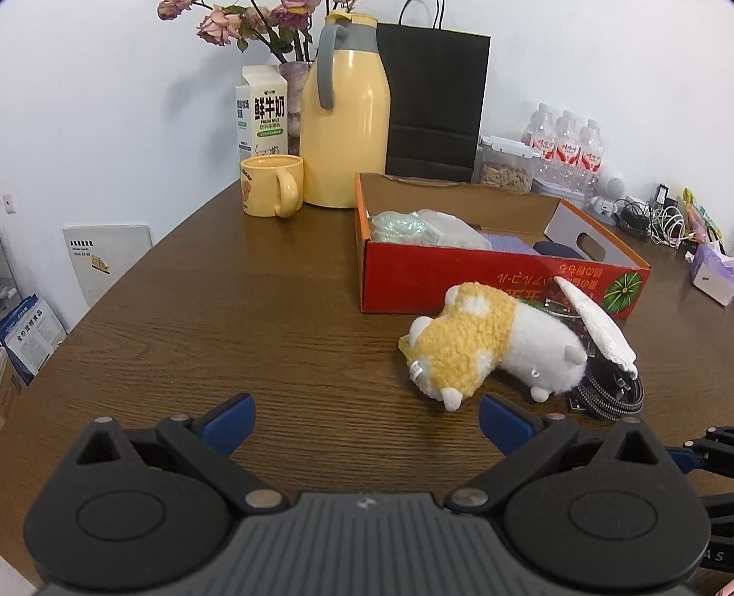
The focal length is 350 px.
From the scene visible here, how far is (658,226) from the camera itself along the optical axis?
25.18 inches

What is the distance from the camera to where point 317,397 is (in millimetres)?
230

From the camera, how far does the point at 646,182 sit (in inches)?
25.81

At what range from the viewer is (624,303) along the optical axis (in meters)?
0.321

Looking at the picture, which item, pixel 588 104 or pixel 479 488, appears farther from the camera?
pixel 588 104

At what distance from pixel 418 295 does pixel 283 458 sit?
174 millimetres

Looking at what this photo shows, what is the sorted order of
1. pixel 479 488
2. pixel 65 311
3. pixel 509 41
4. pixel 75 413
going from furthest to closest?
pixel 65 311, pixel 509 41, pixel 75 413, pixel 479 488

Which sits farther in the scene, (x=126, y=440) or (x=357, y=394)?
(x=357, y=394)

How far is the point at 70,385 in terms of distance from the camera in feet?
0.671

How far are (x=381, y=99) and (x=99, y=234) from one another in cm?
94.7

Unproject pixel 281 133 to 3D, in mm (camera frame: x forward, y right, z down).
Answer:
(560, -151, -290)

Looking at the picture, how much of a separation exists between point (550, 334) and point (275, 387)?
0.195m

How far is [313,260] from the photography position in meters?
0.390

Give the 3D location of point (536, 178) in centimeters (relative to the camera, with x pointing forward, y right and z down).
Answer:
(63.0, 34.4, -24.7)

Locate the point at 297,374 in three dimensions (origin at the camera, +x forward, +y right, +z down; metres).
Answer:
(0.247, -0.050, 0.055)

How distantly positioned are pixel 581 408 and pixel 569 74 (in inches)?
28.54

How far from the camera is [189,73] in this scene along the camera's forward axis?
2.027ft

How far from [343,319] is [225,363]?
0.108 metres

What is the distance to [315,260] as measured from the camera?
15.35 inches

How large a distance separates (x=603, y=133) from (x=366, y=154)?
59.2cm

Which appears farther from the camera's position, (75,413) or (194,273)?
(194,273)

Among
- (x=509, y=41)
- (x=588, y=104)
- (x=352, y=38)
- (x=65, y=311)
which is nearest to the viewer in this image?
(x=352, y=38)

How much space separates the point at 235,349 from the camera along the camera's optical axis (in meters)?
0.264
